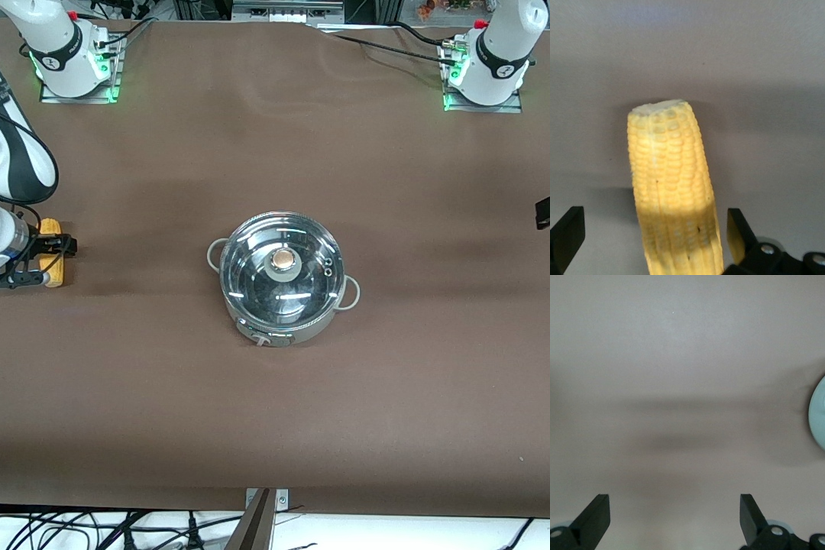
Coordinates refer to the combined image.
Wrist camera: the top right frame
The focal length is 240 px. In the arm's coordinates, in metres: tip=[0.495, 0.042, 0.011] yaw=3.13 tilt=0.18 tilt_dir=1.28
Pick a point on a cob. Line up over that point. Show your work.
Cob: at (669, 180)
Where the gripper would land: (657, 213)
Error right in the image ≈ 0.011 m
Error up in the image ≈ 0.041 m
Image right, in the arm's axes = (cos(yaw), sin(yaw)) = (cos(3.13), sin(3.13)) = (-1.000, 0.012)
Image up, in the arm's axes = (-sin(yaw), cos(yaw)) = (-0.012, -1.000)
Move = error right * image right + error up * image up = 0.011 * (-1.000, 0.012) + 0.041 * (-0.012, -1.000) = (-0.011, -0.041) m
New position = tip + move = (0.495, 0.042) + (-0.011, -0.041) = (0.484, 0.001) m
Distance to move = sqrt((-0.011)^2 + (-0.041)^2) = 0.042 m
Lined up before the move (within 0.02 m)? 0.042 >= 0.02, so no
